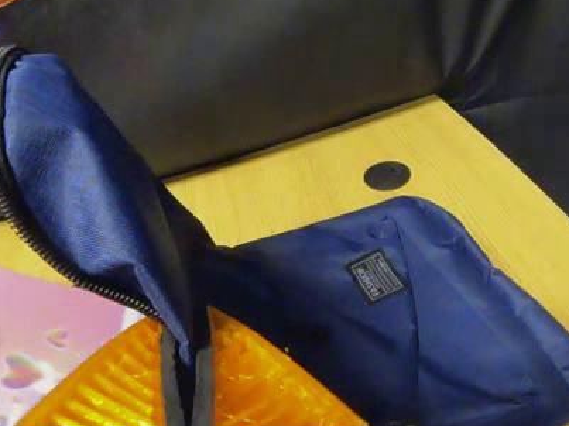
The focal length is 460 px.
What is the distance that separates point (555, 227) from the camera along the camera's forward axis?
38.2 cm

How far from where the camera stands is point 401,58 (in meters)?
0.50

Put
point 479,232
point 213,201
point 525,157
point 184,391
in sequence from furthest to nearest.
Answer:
point 525,157 → point 213,201 → point 479,232 → point 184,391

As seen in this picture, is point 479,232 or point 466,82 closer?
point 479,232

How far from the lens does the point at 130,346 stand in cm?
12.0

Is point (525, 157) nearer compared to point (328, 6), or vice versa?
point (328, 6)

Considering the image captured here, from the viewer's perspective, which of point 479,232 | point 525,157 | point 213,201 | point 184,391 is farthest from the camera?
point 525,157

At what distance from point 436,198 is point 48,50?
0.43 metres

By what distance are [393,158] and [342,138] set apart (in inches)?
3.00

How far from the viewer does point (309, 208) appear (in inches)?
18.88

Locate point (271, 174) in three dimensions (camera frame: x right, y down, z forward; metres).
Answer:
(-0.015, -0.051, 0.528)

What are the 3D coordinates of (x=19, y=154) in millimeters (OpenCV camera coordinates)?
(-75, -17, 111)

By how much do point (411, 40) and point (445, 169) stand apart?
176 mm

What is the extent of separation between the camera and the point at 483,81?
1.804 feet

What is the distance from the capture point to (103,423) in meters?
0.09

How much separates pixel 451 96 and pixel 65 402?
1.938 ft

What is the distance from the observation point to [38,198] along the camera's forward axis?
11.5 cm

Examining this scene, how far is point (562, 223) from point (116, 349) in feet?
1.36

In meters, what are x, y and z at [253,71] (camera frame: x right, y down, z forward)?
(-0.030, -0.170, 0.458)

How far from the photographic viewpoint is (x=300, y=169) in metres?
0.52

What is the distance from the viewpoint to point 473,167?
1.525ft

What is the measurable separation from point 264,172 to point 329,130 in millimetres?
107

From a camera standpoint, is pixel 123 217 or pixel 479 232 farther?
pixel 479 232
